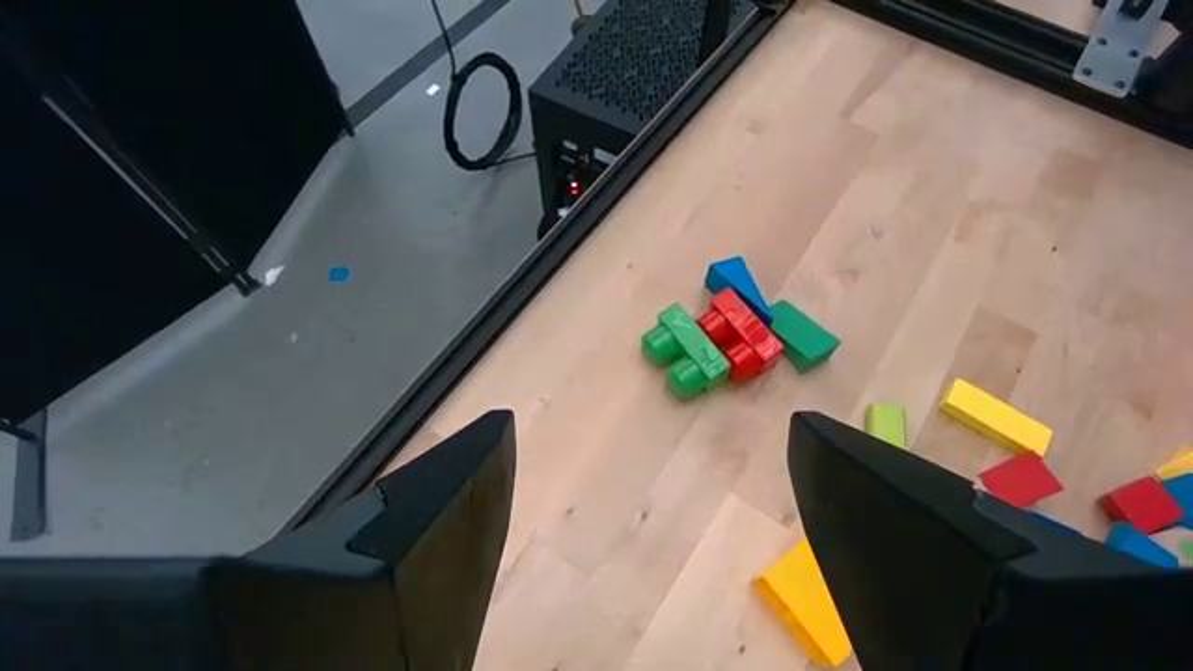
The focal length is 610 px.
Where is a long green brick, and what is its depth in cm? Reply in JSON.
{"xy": [809, 343], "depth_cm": 45.0}
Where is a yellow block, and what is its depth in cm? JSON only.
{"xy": [972, 407], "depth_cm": 43.8}
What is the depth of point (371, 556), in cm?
6.0
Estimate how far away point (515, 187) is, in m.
1.57
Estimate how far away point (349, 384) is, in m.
1.33
